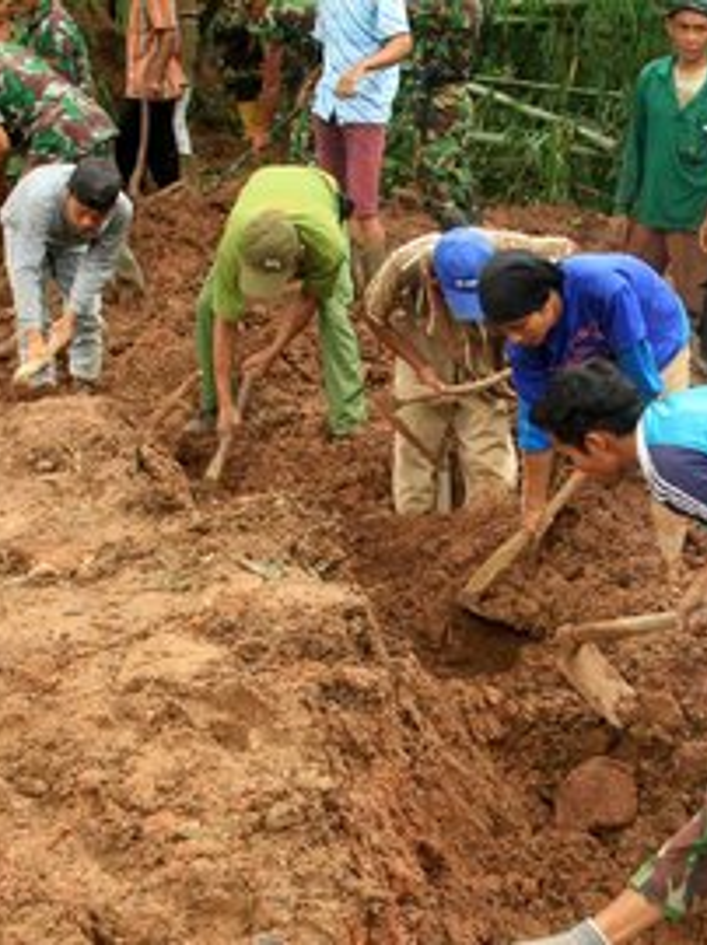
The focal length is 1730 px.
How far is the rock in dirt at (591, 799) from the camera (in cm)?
404.3
